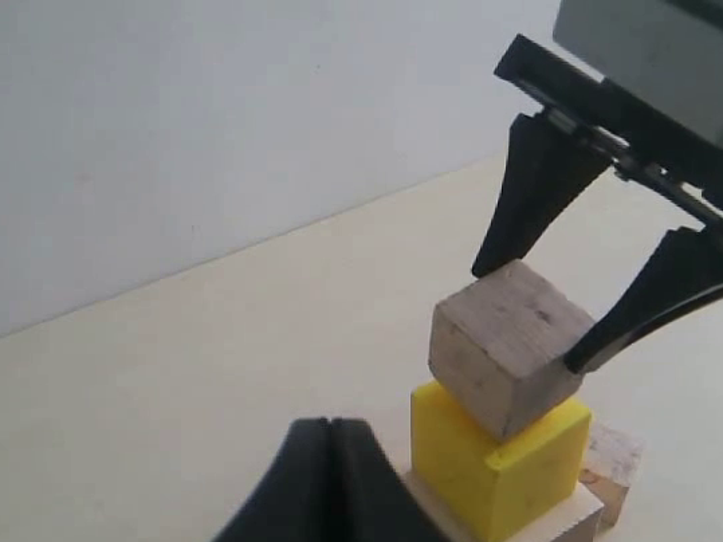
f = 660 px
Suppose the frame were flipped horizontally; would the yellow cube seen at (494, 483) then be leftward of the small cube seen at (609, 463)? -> no
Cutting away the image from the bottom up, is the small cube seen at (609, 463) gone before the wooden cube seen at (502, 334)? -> yes
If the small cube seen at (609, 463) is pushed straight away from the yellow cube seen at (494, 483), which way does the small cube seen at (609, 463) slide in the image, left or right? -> right
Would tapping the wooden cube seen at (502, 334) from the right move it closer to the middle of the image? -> yes
